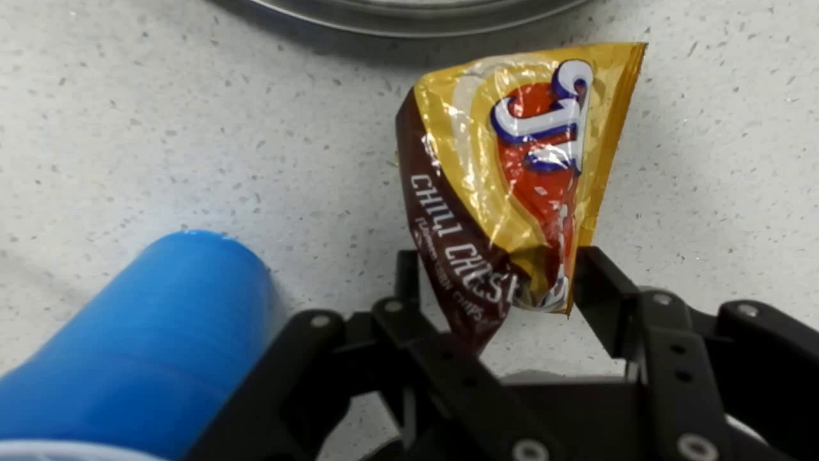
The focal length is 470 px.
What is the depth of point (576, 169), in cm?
13.6
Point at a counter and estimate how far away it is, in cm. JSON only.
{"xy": [159, 134], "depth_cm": 18.2}
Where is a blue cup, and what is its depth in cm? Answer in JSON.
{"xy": [159, 339], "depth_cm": 13.0}
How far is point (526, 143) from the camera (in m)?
0.135
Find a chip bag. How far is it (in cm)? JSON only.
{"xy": [505, 179], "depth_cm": 13.5}
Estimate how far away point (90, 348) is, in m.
0.119
